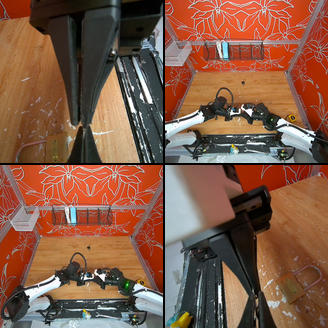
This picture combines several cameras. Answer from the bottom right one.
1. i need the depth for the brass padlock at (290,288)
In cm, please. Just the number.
21
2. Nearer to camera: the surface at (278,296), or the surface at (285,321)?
surface at (285,321)
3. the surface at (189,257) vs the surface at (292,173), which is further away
surface at (292,173)
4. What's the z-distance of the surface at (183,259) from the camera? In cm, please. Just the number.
39
